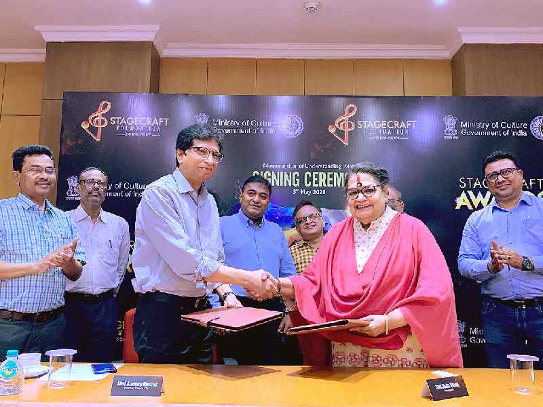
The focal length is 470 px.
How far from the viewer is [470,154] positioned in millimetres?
3759

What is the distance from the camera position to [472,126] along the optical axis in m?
3.78

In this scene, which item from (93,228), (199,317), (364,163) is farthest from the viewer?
(93,228)

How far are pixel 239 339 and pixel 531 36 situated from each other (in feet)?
12.3

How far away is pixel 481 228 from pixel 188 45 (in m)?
3.21

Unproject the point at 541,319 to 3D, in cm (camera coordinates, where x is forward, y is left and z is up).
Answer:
(328, -189, -81)

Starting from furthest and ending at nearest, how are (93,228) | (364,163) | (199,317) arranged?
(93,228), (364,163), (199,317)

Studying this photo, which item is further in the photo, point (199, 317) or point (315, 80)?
point (315, 80)

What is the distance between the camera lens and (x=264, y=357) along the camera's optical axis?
337cm

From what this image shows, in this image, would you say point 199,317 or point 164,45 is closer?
point 199,317

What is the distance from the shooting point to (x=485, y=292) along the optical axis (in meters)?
3.51

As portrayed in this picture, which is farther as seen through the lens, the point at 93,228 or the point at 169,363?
the point at 93,228

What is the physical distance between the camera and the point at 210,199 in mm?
2554

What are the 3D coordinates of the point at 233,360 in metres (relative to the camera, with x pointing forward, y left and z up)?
(3.38, 0.28, -1.13)

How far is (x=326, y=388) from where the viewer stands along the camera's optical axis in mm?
1742

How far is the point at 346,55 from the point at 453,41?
1.01 meters

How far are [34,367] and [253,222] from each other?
207cm

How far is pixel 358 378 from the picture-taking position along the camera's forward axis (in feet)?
6.27

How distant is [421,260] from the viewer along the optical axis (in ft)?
7.18

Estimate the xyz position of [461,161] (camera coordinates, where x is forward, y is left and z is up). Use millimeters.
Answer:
(3765, -1528, 340)

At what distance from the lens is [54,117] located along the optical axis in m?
4.41

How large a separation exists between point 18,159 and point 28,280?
787mm

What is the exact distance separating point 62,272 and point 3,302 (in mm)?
371
